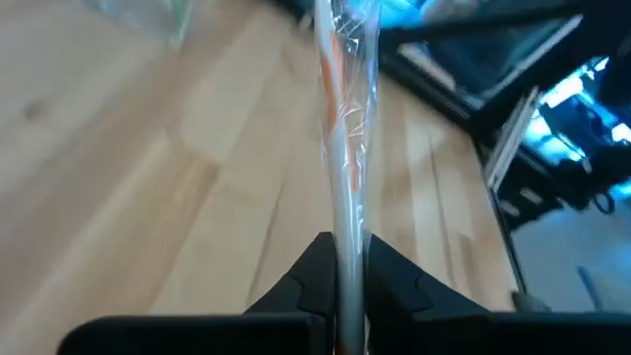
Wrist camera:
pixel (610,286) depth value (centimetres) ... 63.4
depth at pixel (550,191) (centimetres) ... 57.2
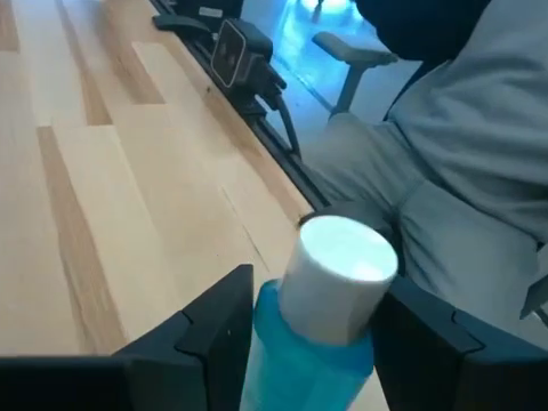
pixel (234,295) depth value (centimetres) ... 8.2
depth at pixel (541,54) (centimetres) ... 49.5
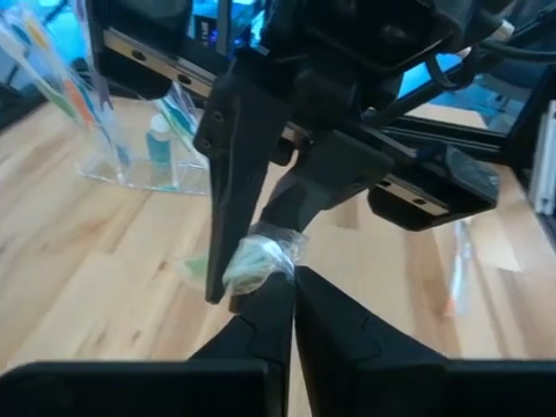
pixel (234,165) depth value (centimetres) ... 13.8
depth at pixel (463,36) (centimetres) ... 12.4
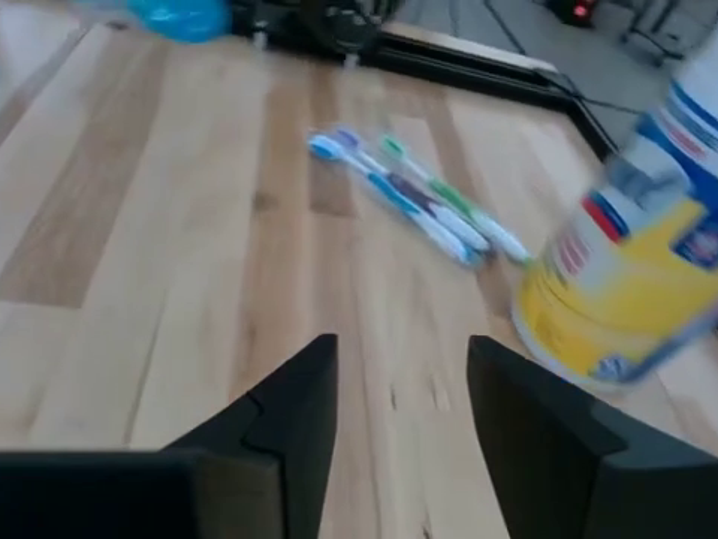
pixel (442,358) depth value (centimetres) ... 31.7
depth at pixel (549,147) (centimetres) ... 58.0
